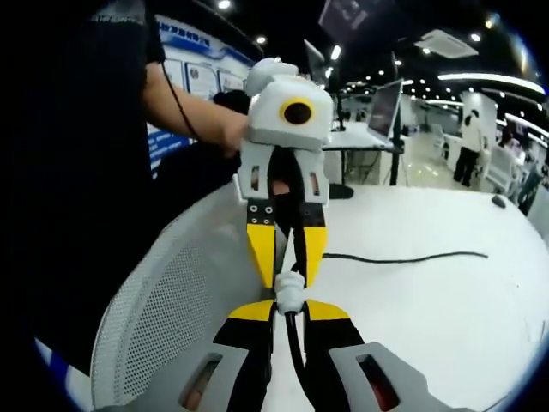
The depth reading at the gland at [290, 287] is 11.8 cm.
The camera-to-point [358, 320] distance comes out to 21.8 cm.
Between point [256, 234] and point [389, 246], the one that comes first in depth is point [256, 234].
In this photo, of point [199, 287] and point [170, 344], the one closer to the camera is point [170, 344].
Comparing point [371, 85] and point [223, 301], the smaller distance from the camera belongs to point [223, 301].
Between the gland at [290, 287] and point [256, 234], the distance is 4.5 cm.
